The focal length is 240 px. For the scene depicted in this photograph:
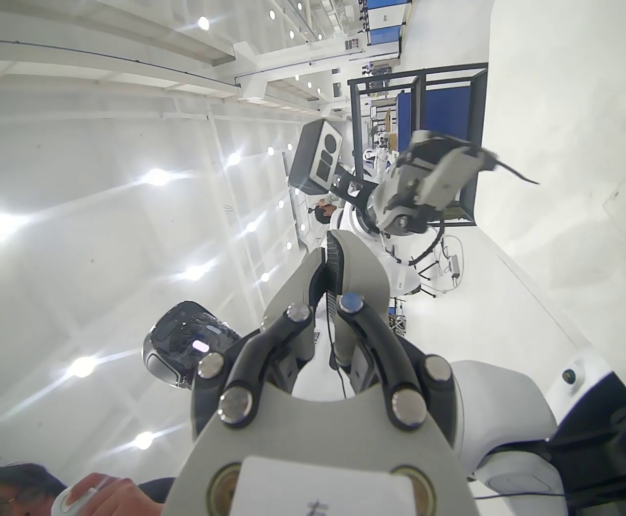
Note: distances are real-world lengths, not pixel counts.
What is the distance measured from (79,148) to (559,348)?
187.79 inches

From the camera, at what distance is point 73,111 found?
2.484m

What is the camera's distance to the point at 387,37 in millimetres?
4360

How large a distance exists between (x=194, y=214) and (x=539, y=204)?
4490mm

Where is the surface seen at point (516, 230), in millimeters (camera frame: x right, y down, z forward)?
(437, -31, 514)

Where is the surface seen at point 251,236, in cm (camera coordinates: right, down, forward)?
(-155.2, -19.8, 534.9)

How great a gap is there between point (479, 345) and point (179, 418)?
4442 millimetres

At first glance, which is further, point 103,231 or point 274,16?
point 274,16

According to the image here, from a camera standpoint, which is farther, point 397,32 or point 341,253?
point 397,32

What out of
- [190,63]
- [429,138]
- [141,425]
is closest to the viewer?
[429,138]

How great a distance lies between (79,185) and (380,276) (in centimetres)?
398.9

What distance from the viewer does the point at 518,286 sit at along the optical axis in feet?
5.089

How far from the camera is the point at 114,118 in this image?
291.1 centimetres

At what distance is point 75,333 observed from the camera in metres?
2.594

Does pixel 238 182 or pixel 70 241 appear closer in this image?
pixel 70 241

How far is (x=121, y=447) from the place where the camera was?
2796mm

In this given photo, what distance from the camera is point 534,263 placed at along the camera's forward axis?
0.454 meters

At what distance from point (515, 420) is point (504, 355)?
1.618 metres

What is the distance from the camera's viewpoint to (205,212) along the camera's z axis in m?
4.238

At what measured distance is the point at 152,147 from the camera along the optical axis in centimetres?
337.8

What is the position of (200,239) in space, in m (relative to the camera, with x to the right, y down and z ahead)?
(-2.142, -0.101, 4.151)

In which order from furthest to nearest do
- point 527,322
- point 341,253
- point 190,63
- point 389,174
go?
point 190,63, point 527,322, point 389,174, point 341,253

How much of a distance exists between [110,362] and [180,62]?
15.055ft
